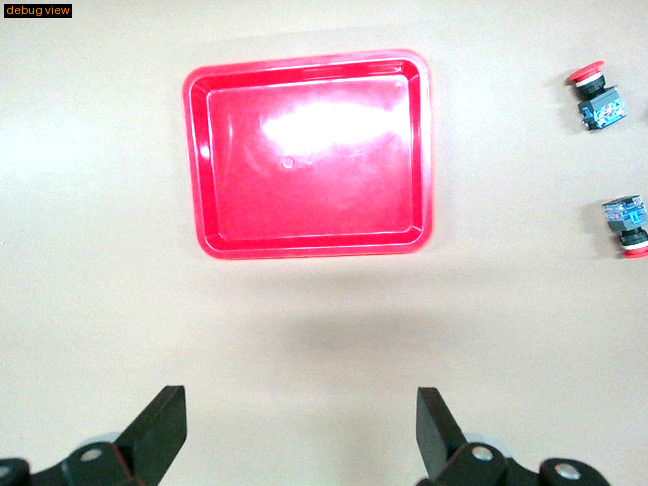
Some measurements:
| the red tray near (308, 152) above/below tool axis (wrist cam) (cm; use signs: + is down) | -16 |
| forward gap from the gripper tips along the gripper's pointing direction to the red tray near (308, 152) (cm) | 41 |
